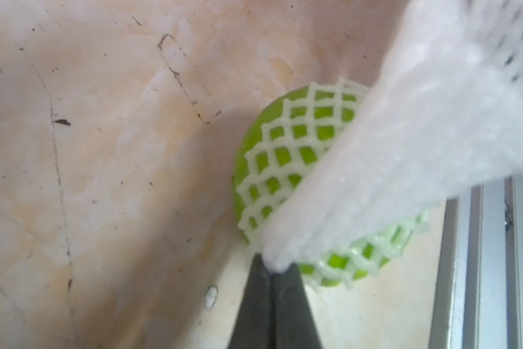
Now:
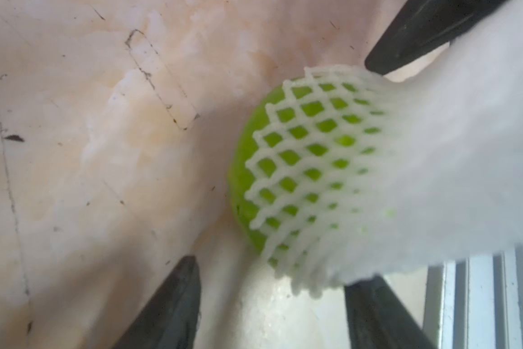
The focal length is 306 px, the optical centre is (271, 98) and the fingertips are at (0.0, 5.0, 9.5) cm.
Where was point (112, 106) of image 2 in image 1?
[145, 99]
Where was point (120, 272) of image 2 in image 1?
[146, 245]
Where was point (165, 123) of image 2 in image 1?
[190, 117]
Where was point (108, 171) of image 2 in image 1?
[139, 156]
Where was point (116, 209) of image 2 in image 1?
[145, 189]
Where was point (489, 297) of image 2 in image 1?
[501, 304]
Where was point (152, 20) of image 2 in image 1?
[181, 27]
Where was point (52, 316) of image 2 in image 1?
[88, 276]
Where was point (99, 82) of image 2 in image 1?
[134, 78]
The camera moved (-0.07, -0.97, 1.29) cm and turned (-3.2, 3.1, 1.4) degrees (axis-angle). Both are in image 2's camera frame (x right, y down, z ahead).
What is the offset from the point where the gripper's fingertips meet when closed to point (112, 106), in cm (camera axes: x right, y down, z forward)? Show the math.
Match in image 1: (145, 99)
Lens distortion: small
Without the rotation = (145, 99) rotated by (3.2, -3.1, -1.4) degrees = (125, 85)
Disparity in y = 85 - 106 = -21 px
Pixels from centre = 85 - 98 = -13 px
Depth = (focal length × move down - pixels from centre × move ahead) / disparity = (306 × (-0.97) - (-13) × 1.29) / (-21) = (-296.82 - (-16.77)) / (-21) = -280.05 / (-21) = 13.3 cm
Right of the camera = (x - centre x) × depth / focal length = (112 - 271) × 13.3 / 306 = -6.9 cm
Down from the camera = (y - centre y) × depth / focal length = (106 - 98) × 13.3 / 306 = 0.3 cm
Offset = (right, down, depth) - fingertips = (-6.9, 0.3, 13.3) - (0.0, 5.0, 9.5) = (-6.9, -4.7, 3.8) cm
Between the fingers? no
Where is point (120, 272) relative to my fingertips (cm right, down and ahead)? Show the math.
Match in image 1: (146, 245)
Lens distortion: small
Without the rotation = (146, 245) rotated by (3.2, -3.1, -1.4) degrees = (133, 231)
Disparity in y = 231 - 272 = -41 px
Pixels from centre = 231 - 98 = 133 px
Depth = (focal length × move down - pixels from centre × move ahead) / disparity = (306 × (-0.97) - 133 × 1.29) / (-41) = (-296.82 - 171.57) / (-41) = -468.39 / (-41) = 11.4 cm
Right of the camera ≈ -5.7 cm
Down from the camera ≈ 6.1 cm
Offset = (right, down, depth) - fingertips = (-5.7, 6.1, 11.4) - (0.0, 5.0, 9.5) = (-5.7, 1.1, 1.9) cm
Between the fingers? no
